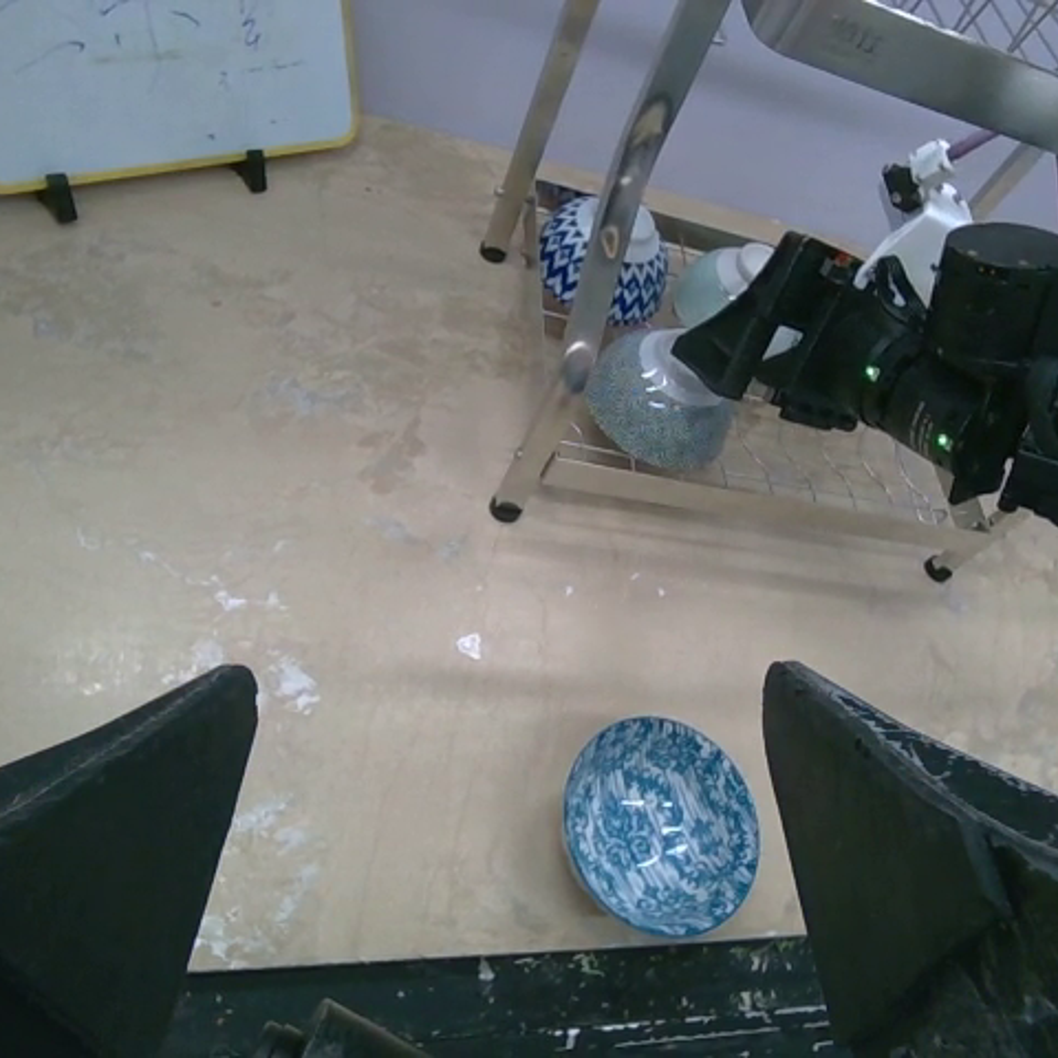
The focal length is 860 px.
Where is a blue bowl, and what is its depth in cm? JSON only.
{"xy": [660, 805], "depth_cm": 51.8}
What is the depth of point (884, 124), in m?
0.853
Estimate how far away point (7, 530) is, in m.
0.484
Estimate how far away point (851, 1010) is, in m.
0.105
